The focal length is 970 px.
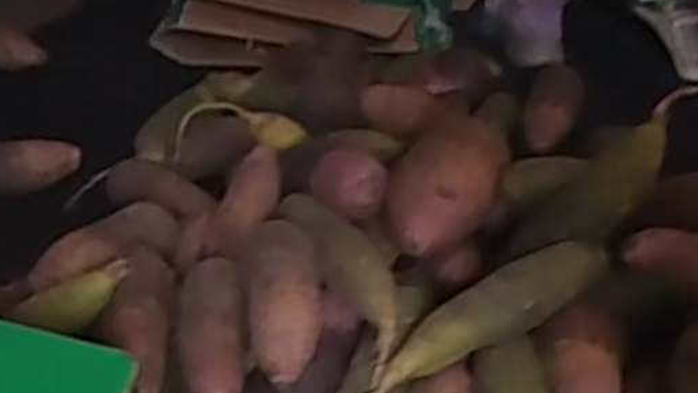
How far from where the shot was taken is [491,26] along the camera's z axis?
1.558 meters

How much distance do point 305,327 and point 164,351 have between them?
11.8 centimetres

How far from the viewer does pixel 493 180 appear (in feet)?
2.875

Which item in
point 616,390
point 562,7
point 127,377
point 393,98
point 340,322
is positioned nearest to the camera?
point 127,377

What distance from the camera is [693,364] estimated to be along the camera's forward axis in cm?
75.5

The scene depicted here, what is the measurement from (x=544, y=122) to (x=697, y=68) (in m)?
0.351

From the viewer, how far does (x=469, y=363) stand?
2.579ft

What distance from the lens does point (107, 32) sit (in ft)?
4.971

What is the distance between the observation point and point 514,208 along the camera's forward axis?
2.806 feet

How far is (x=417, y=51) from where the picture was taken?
1447 mm

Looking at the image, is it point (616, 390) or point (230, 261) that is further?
point (230, 261)

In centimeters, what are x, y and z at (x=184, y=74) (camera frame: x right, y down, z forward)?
(-25.6, -18.9, 150.2)

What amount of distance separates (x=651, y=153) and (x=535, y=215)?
109mm

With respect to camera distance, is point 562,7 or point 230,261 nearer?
point 230,261

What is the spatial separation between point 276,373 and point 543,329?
0.729 ft

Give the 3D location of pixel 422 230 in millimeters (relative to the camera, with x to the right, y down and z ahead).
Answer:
(62, 29, 824)

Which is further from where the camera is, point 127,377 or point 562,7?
point 562,7

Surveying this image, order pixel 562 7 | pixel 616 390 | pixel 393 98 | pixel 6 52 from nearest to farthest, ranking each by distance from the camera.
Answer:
pixel 616 390, pixel 393 98, pixel 6 52, pixel 562 7

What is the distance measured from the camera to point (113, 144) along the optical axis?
150.4cm

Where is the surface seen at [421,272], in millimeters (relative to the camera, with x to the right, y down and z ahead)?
(66, 70, 887)

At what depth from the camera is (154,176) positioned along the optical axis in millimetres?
1141

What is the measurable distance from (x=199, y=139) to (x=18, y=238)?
0.837 feet

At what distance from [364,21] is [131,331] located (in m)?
0.717
